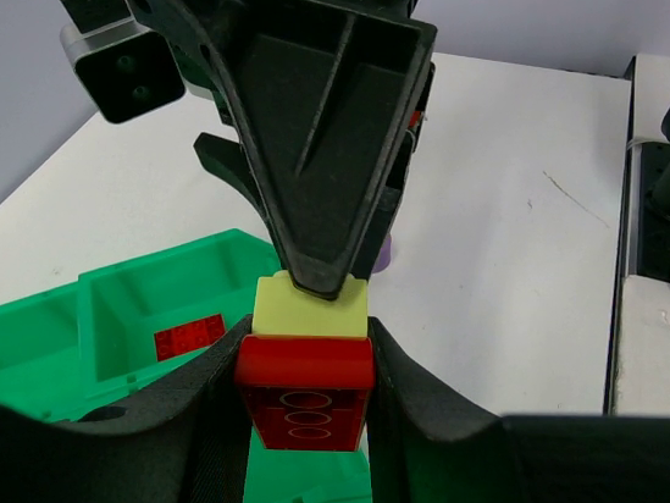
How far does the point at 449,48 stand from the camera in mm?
752

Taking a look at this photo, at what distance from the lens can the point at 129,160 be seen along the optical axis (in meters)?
0.619

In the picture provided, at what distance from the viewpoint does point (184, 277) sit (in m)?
0.441

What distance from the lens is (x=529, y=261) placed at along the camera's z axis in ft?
1.583

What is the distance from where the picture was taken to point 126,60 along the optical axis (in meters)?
0.205

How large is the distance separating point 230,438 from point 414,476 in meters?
0.052

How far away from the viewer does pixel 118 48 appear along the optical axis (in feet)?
0.654

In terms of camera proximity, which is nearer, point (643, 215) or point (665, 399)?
point (665, 399)

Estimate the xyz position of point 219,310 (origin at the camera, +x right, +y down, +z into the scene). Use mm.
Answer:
(-114, 58, 466)

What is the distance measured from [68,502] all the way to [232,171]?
0.179 metres

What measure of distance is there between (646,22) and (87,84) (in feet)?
2.332

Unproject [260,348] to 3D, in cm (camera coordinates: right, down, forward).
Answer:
(-1.8, 2.4, 11.6)

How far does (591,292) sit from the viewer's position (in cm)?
45.6

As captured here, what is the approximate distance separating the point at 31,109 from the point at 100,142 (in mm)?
86

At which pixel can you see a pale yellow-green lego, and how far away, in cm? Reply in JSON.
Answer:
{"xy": [308, 313], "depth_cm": 13.1}

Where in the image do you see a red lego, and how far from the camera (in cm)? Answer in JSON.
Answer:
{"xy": [304, 396], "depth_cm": 11.8}

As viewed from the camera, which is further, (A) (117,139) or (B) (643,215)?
(A) (117,139)

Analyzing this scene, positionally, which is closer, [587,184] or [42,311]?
[42,311]

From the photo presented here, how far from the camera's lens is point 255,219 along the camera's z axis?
0.543m
